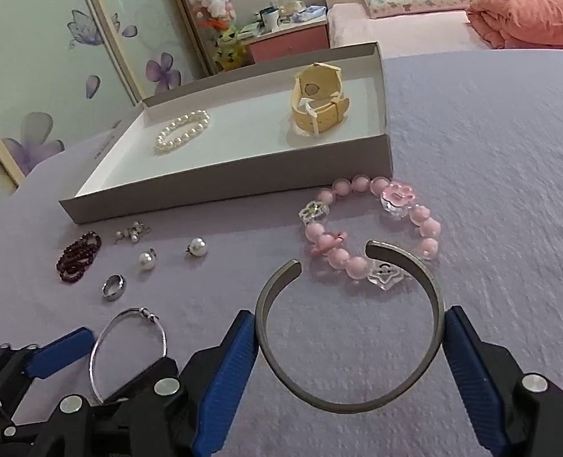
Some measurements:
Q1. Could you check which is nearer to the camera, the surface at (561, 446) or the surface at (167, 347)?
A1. the surface at (561, 446)

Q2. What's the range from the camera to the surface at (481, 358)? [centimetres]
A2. 7.8 cm

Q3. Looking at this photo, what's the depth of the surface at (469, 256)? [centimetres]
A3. 16.9 cm

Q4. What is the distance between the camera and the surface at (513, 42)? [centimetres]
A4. 82.6 cm

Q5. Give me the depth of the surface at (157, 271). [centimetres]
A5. 24.3 cm

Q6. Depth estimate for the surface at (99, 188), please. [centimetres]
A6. 37.0 cm

